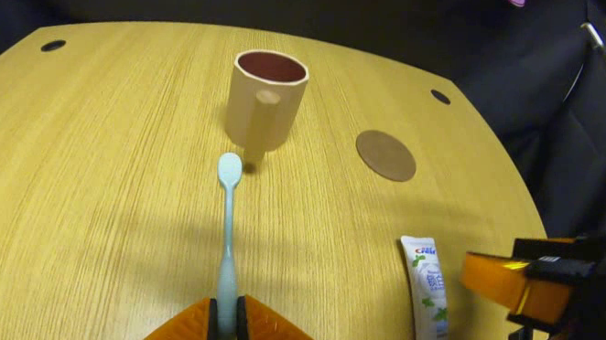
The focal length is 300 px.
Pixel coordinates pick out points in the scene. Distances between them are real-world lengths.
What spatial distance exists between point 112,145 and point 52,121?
105mm

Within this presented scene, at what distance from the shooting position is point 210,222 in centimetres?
24.0

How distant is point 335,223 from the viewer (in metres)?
0.278

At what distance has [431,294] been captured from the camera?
8.87 inches

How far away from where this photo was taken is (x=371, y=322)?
0.219m

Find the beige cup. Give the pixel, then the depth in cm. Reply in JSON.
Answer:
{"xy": [266, 99], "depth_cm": 23.1}

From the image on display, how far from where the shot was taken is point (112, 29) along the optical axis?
17.48 inches

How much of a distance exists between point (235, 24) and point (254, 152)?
44.5 centimetres

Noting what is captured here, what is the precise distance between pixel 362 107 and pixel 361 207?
208 mm

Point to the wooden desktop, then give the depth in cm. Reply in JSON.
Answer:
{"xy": [30, 197], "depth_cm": 18.4}

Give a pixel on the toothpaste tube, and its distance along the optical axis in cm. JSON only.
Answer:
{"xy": [426, 298], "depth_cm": 22.5}

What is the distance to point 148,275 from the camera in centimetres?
18.9

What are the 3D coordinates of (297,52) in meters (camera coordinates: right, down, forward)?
(0.000, -0.257, 0.528)

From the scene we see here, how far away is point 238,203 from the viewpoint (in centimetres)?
26.1

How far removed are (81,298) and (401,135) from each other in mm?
445

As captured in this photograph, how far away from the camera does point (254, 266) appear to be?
224mm

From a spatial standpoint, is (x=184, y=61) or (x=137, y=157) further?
(x=184, y=61)

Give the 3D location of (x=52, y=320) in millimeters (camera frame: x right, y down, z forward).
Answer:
(-178, 130, 129)

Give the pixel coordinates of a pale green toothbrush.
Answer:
(227, 216)

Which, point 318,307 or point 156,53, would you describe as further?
point 156,53

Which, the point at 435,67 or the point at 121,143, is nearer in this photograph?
the point at 121,143
